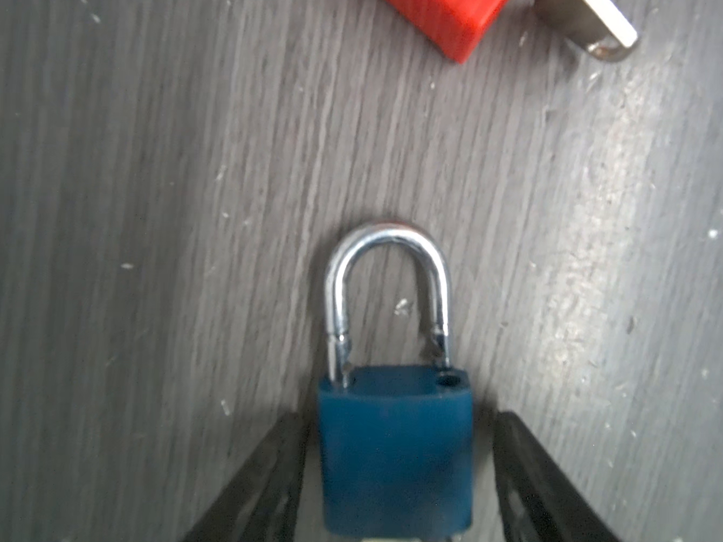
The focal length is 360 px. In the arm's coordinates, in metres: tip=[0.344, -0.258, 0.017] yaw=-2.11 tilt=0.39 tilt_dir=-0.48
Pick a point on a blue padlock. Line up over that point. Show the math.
Blue padlock: at (395, 458)
Going straight down, the gripper lands at: (394, 438)
Error right in the image ≈ 0.000 m
Error up in the image ≈ 0.001 m
Image right, in the arm's axes = (cos(yaw), sin(yaw)) = (cos(-2.11), sin(-2.11)) = (-0.513, -0.858)
Image up, in the arm's axes = (-sin(yaw), cos(yaw)) = (0.858, -0.513)
Move = error right * image right + error up * image up = 0.000 * (-0.513, -0.858) + 0.001 * (0.858, -0.513) = (0.001, -0.001) m
New position = tip + move = (0.344, -0.258) + (0.001, -0.001) = (0.345, -0.259) m
Distance to move = sqrt(0.001^2 + (-0.001)^2) = 0.001 m
Lined up already (within 0.02 m)? 0.001 < 0.02, so yes
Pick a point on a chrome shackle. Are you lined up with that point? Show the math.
Chrome shackle: at (387, 279)
Going straight down, the gripper lands at: (394, 438)
Error right in the image ≈ -0.002 m
Error up in the image ≈ 0.038 m
Image right, in the arm's axes = (cos(yaw), sin(yaw)) = (cos(-2.11), sin(-2.11)) = (-0.513, -0.858)
Image up, in the arm's axes = (-sin(yaw), cos(yaw)) = (0.858, -0.513)
Move = error right * image right + error up * image up = -0.002 * (-0.513, -0.858) + 0.038 * (0.858, -0.513) = (0.034, -0.018) m
New position = tip + move = (0.344, -0.258) + (0.034, -0.018) = (0.378, -0.276) m
Distance to move = sqrt(0.034^2 + (-0.018)^2) = 0.038 m
Lined up (within 0.02 m)? 0.038 >= 0.02, so no
